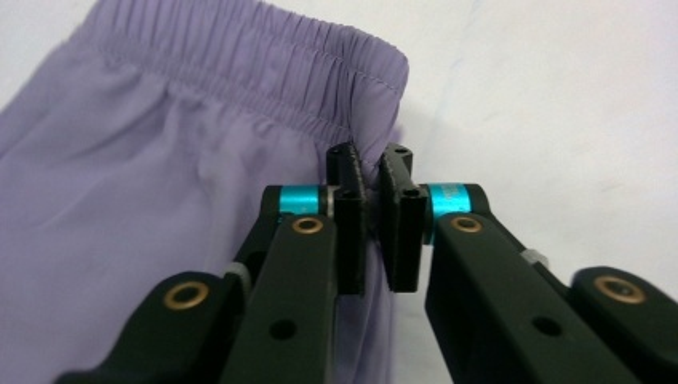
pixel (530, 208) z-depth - 11.9 cm
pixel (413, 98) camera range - 13.9 cm
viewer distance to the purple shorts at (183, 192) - 12.0 cm
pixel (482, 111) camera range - 13.5 cm
